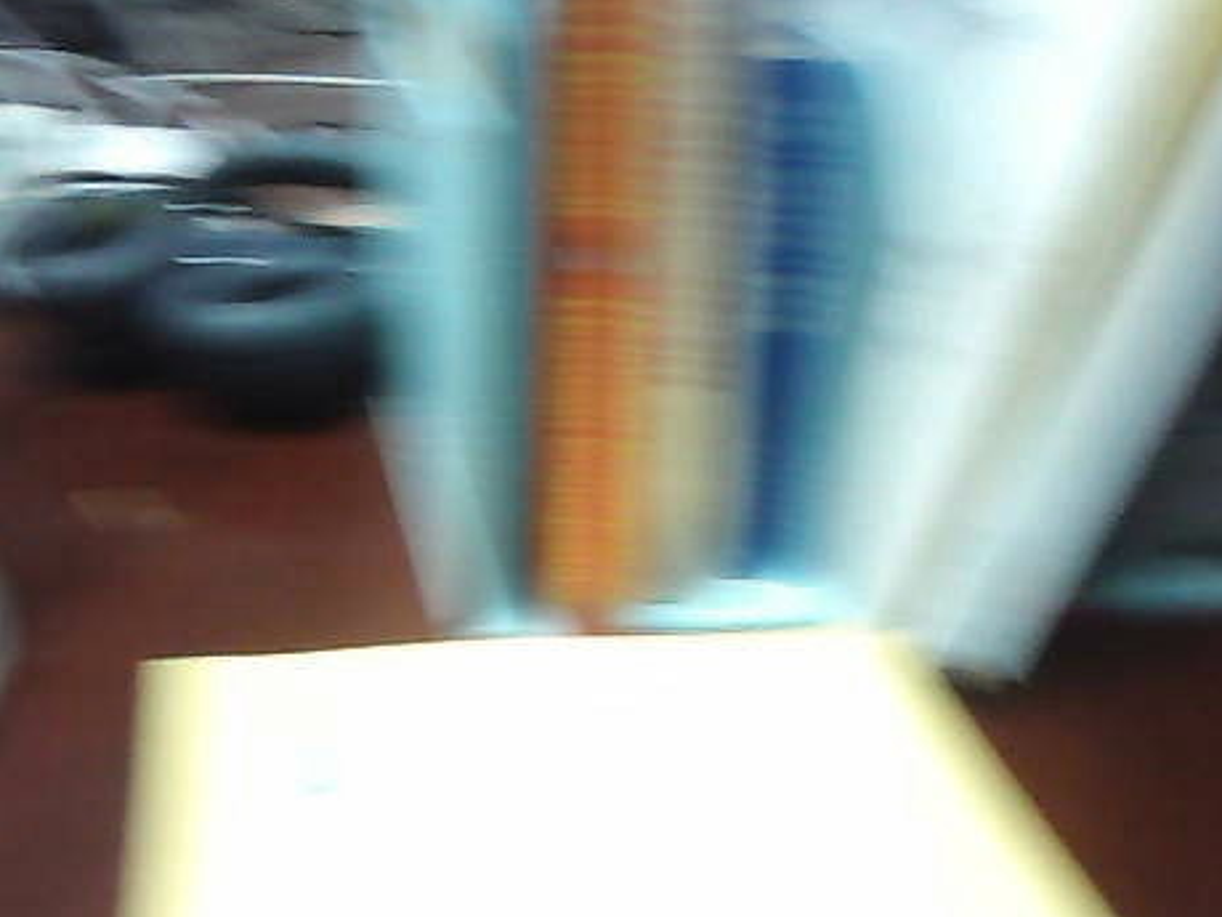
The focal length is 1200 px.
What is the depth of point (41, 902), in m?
0.25
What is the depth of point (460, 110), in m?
0.28
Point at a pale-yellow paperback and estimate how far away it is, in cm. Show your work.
Location: (593, 894)
Edges: (118, 916), (1067, 854)
Size in the image = sqrt((1067 - 118)^2 + (916 - 854)^2) = 951 px
Real size ≈ 20.9 cm
Depth = focal length * real size / size in the image = 1200 * 20.9 / 951 = 26.4 cm
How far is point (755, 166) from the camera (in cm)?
30.1
